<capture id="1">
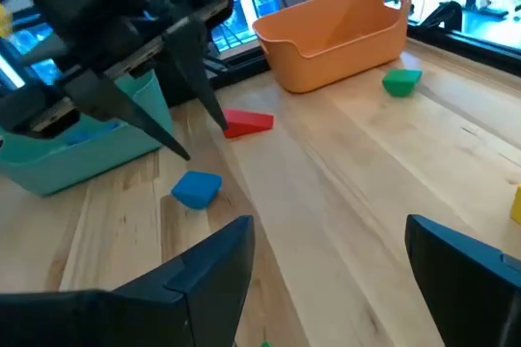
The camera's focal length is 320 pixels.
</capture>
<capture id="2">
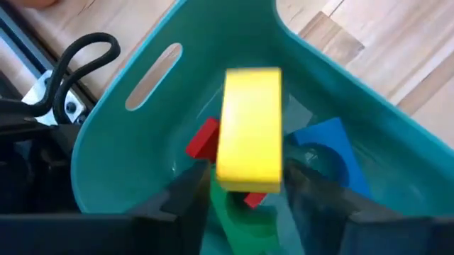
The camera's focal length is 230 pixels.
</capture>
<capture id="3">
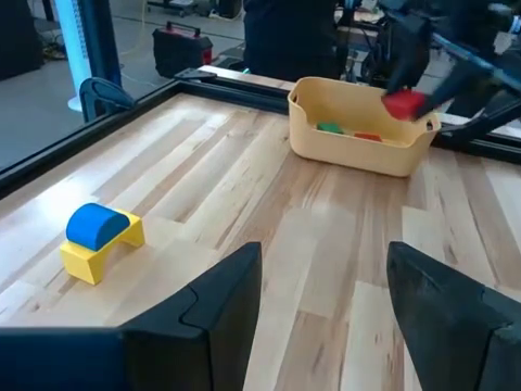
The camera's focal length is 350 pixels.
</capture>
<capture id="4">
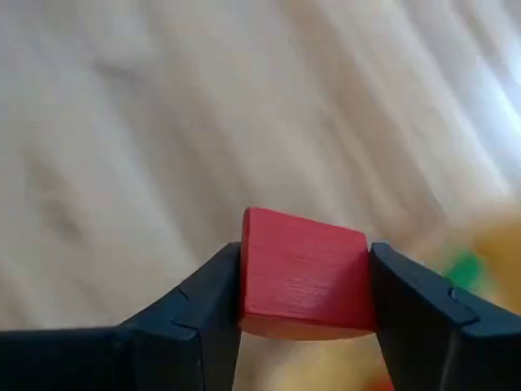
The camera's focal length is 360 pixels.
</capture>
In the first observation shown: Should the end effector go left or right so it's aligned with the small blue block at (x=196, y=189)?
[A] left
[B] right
[A]

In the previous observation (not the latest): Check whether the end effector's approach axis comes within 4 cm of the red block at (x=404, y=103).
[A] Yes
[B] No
[B]

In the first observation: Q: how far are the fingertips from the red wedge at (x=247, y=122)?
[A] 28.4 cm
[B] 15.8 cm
[A]

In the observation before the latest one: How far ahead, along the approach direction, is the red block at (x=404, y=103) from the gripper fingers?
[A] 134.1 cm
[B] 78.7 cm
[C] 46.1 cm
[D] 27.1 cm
[D]

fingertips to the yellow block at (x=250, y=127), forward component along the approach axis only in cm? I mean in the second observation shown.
0.8 cm

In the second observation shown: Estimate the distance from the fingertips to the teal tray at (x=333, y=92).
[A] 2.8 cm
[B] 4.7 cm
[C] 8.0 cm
[C]

